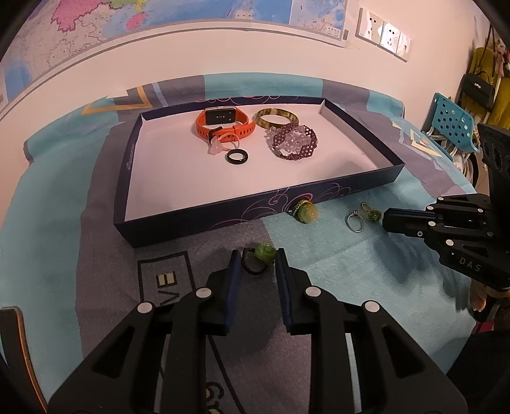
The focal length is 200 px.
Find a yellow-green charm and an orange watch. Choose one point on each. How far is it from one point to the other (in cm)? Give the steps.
Yellow-green charm: pixel (305, 211), depth ≈ 15.4 cm
Orange watch: pixel (223, 114), depth ≈ 23.5 cm
Offset across the image ≈ 15.0 cm
Depth offset = 23.5 - 15.4 = 8.1 cm
Distance = √(offset across the image² + depth offset²) = √(15.0² + 8.1²) = 17.0 cm
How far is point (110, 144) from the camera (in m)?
0.21
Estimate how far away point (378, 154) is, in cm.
22.3
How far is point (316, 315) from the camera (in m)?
0.07
